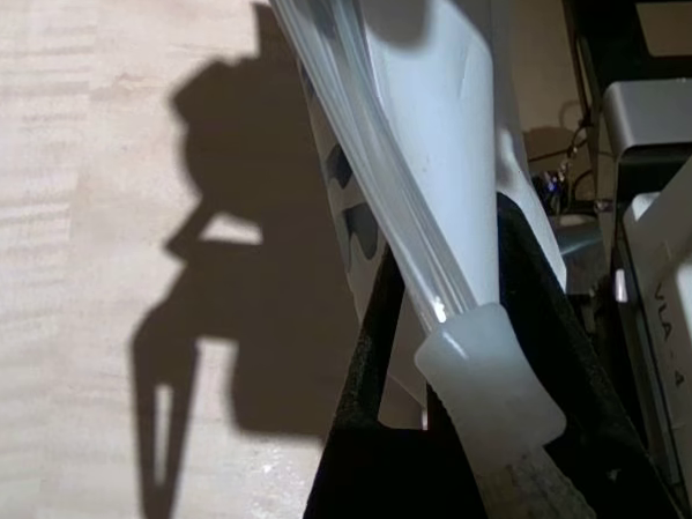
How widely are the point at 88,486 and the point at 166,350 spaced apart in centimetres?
5.0

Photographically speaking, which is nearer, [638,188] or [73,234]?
[73,234]

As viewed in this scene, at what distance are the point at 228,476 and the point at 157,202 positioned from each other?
10.7 cm

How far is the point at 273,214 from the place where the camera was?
29.6 centimetres

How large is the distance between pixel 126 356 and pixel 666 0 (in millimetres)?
473

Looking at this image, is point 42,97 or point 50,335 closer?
point 50,335

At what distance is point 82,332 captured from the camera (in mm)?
273

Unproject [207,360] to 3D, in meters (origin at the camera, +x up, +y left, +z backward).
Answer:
(-0.035, 0.048, -0.272)

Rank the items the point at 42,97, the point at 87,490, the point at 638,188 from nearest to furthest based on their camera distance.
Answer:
the point at 87,490
the point at 42,97
the point at 638,188

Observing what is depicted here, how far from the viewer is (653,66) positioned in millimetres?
506

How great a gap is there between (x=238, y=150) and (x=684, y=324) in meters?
0.261

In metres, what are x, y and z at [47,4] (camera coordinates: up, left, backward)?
(0.111, 0.129, -0.331)

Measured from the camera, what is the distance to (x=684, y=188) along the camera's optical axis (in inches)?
15.42

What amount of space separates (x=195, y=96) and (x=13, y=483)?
0.160 meters

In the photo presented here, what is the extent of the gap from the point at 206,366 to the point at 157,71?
0.131 meters

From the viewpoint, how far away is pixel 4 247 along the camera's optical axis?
28.4cm

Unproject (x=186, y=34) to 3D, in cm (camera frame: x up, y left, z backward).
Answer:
(9.8, 6.9, -32.9)

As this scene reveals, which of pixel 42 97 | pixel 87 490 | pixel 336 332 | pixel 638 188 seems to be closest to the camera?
pixel 87 490

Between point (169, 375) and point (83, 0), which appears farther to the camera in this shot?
point (83, 0)

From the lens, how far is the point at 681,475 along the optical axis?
1.377 ft

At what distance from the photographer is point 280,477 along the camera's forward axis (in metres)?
0.257

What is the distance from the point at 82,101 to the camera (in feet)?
1.024

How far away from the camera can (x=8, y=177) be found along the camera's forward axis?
29.6 cm
